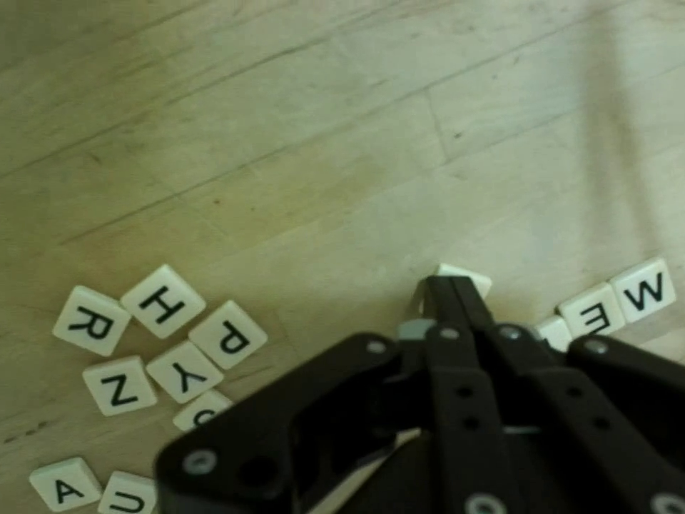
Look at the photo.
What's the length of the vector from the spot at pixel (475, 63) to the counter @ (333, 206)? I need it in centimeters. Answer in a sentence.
A string stretched from the spot at pixel (475, 63) to the counter @ (333, 206) would measure 6 cm.

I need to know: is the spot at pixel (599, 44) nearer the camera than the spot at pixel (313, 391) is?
No.

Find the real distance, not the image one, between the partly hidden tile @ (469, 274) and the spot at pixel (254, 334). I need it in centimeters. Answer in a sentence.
The 3D distance between the partly hidden tile @ (469, 274) and the spot at pixel (254, 334) comes to 7 cm.

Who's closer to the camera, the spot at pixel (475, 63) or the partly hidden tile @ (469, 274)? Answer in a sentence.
Between the spot at pixel (475, 63) and the partly hidden tile @ (469, 274), the one closer to the camera is the spot at pixel (475, 63).

